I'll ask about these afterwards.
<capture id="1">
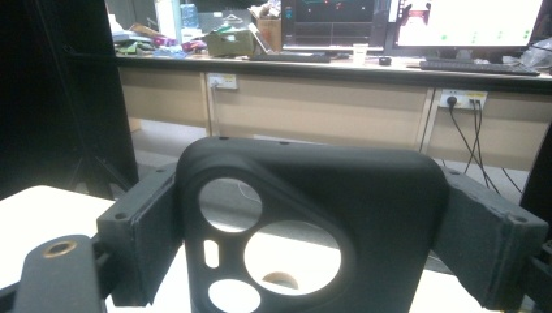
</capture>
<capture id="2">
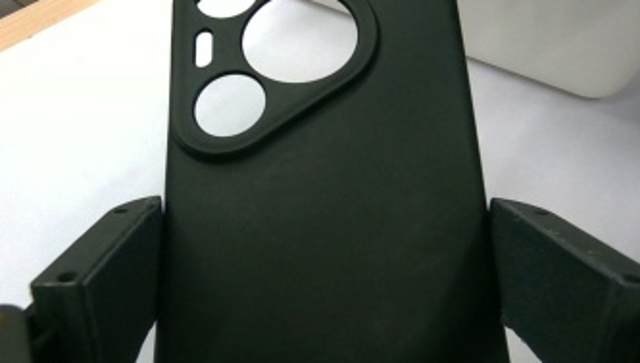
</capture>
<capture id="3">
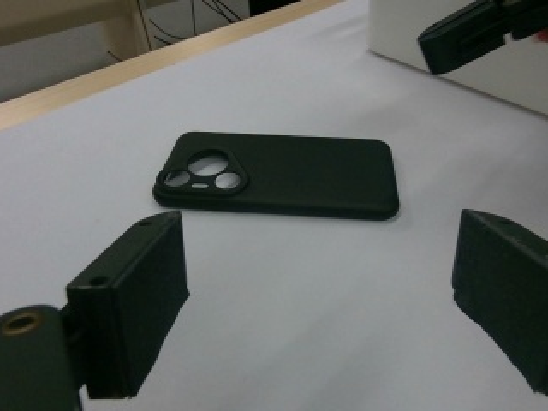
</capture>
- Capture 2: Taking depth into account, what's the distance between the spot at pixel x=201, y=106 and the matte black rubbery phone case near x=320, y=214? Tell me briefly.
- Close to 0.7ft.
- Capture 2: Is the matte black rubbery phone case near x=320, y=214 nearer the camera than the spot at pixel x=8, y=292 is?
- yes
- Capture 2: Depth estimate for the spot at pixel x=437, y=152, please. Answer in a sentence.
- It's roughly 0.3ft from the lens.
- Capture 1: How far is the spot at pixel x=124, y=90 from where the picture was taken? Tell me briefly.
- About 6.0ft.
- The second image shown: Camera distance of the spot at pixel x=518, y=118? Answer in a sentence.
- It's 0.9ft away.
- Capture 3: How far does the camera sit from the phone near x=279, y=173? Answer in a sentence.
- Its depth is about 0.9ft.
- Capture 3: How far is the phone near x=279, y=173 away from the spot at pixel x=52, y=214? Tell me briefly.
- Close to 0.5ft.
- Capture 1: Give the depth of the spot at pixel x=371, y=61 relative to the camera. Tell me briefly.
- 4.7ft, roughly.
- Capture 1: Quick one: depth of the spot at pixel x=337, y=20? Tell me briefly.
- About 5.2ft.
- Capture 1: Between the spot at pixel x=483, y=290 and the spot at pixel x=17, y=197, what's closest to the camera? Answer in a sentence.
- The nearer one is the spot at pixel x=483, y=290.
